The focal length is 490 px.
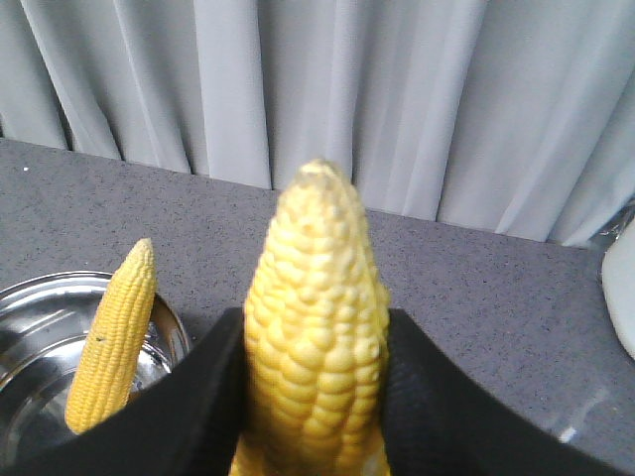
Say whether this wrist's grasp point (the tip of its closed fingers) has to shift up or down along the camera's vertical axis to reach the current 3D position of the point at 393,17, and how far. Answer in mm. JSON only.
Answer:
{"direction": "up", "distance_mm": 250}

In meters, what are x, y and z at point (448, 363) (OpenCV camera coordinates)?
(0.024, 0.026, 0.091)

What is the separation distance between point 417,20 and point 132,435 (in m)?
0.533

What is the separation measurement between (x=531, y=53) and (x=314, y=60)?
0.790ft

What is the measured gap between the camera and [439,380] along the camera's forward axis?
8.5cm

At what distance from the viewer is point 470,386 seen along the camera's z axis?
8.3cm

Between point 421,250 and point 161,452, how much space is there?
2.133ft

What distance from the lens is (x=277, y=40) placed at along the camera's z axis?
0.580 metres

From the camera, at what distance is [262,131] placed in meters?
0.670

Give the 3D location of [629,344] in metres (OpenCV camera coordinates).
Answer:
(0.357, 0.139, 0.566)

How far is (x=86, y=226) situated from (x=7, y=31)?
0.278m

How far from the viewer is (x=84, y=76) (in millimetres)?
691

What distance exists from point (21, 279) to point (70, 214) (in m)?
0.118

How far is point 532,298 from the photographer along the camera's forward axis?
64.1 cm

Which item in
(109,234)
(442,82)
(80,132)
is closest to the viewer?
(442,82)

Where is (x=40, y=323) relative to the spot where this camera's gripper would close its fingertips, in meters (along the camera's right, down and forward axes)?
(-0.269, 0.068, 0.360)

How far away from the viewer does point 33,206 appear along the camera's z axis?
0.721 meters

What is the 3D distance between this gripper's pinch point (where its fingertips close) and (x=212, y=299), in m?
0.521

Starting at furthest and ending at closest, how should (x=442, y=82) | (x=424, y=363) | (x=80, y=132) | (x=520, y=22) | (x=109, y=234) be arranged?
(x=80, y=132), (x=109, y=234), (x=442, y=82), (x=520, y=22), (x=424, y=363)

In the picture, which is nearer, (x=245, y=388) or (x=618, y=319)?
(x=245, y=388)

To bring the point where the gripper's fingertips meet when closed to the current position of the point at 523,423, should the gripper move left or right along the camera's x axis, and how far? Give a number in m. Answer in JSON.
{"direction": "right", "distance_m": 0.030}

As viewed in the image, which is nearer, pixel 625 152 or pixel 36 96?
pixel 625 152

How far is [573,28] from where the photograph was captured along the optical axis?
1.604 ft

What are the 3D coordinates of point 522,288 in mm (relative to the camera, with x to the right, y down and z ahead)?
(271, 85, 652)

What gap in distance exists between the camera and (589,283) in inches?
26.02

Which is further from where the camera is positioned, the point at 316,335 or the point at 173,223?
the point at 173,223
